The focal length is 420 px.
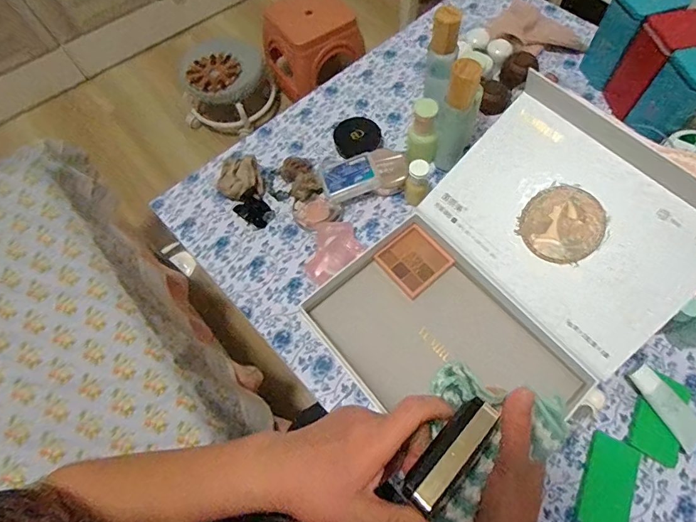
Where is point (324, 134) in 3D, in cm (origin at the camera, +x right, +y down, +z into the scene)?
(-3.7, -20.2, 65.6)

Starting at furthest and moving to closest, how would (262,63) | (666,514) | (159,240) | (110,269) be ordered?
(159,240), (262,63), (110,269), (666,514)

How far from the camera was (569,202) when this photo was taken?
0.47 metres

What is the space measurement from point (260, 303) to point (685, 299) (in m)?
0.47

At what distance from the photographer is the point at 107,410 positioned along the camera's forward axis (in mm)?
566

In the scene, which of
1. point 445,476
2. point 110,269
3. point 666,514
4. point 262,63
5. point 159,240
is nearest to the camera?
point 445,476

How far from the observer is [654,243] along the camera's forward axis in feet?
1.43

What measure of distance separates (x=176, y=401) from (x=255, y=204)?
10.79 inches

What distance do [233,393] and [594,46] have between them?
31.10 inches

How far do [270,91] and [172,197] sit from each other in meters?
0.85

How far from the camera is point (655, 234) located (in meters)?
0.43

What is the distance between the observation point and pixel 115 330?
0.61 m

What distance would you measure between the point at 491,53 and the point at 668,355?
1.710 ft

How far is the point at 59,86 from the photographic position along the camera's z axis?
1414mm

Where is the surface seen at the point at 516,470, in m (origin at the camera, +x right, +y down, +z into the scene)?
(0.110, 0.135, 0.282)

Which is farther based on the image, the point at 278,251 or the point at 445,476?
the point at 278,251

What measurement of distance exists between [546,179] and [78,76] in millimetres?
1584

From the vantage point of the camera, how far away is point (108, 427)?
55.9cm

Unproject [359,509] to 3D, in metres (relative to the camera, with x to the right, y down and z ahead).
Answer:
(0.008, 0.148, 0.267)

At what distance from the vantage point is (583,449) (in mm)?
460

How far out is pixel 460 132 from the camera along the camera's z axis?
1.811ft

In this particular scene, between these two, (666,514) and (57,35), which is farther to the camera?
(57,35)
